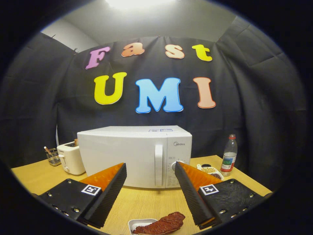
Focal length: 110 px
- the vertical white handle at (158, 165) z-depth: 26.7 cm
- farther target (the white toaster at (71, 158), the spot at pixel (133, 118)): the spot at pixel (133, 118)
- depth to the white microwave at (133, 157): 28.7 cm
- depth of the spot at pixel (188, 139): 28.2 cm
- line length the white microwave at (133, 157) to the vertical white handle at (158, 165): 7.9 cm
